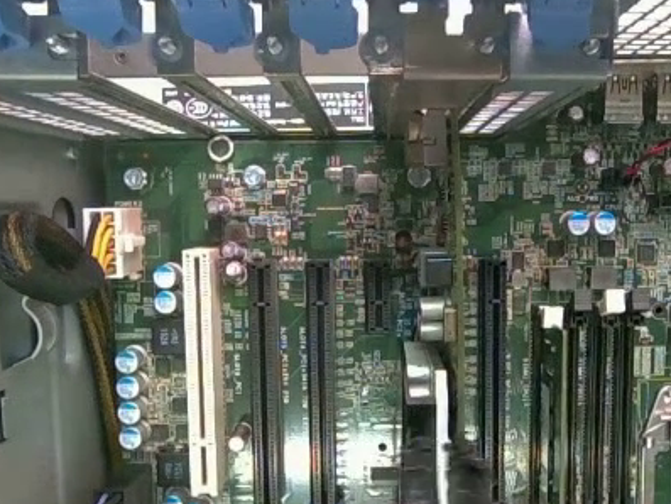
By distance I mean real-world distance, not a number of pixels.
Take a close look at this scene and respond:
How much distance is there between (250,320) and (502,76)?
0.14m

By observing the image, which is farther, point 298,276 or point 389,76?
point 298,276

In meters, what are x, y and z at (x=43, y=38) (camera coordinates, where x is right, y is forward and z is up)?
(-0.054, 0.131, 0.040)

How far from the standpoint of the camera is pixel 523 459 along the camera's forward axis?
23.7cm

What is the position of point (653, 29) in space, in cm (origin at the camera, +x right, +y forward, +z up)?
(8.2, 16.5, 5.8)

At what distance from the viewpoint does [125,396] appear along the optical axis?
241 mm

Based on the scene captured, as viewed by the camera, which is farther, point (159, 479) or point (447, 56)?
point (159, 479)

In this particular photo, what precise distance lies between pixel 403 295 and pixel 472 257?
28 millimetres

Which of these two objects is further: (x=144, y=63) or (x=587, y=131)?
(x=587, y=131)

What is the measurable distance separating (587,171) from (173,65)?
15.7 centimetres

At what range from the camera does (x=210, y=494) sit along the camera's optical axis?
0.24 m

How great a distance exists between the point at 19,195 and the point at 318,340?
105 mm

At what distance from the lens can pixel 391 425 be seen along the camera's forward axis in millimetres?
242

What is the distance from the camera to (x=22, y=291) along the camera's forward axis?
186mm

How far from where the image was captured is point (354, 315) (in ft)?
0.79

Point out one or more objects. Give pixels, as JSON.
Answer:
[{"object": "gpu", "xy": [431, 410]}]

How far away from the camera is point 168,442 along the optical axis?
0.813ft

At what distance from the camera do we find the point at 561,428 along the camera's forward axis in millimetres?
235
